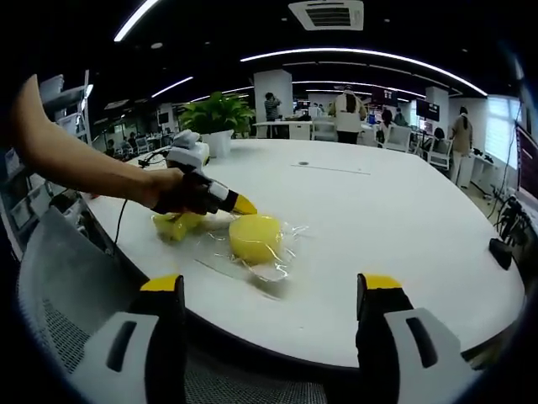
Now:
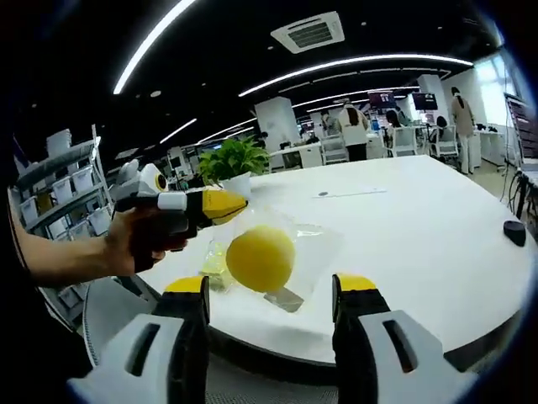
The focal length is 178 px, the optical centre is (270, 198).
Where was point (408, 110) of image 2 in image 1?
[407, 114]
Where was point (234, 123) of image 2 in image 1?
[230, 88]
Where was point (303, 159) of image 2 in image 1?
[291, 134]
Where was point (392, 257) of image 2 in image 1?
[369, 240]
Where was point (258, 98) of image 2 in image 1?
[259, 67]
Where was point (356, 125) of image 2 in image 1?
[351, 113]
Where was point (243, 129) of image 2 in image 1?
[238, 95]
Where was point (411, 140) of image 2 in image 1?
[404, 140]
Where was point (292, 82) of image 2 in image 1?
[298, 58]
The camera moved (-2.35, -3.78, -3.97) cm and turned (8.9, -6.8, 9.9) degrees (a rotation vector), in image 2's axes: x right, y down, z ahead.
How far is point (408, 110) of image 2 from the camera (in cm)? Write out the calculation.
Match in image 1: (407, 114)
Lens distortion: too large to triangulate
Depth ≈ 408.5 cm
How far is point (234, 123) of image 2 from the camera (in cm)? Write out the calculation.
Match in image 1: (230, 88)
Lens distortion: too large to triangulate
Depth ≈ 556.7 cm
